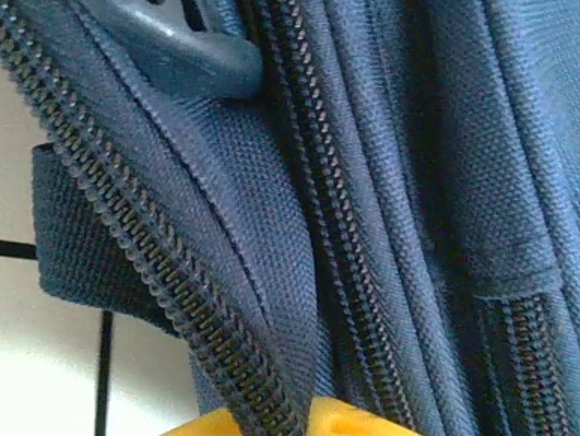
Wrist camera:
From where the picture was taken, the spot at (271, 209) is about 8.3 centimetres away.
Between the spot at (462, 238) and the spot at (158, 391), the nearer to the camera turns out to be the spot at (462, 238).
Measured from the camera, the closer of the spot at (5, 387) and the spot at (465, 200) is the spot at (465, 200).
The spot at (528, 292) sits 9.0 centimetres from the camera.
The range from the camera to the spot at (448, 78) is 8.8 centimetres.
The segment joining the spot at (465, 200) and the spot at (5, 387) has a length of 11.1 centimetres.
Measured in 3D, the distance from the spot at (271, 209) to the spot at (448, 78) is 3.3 centimetres.
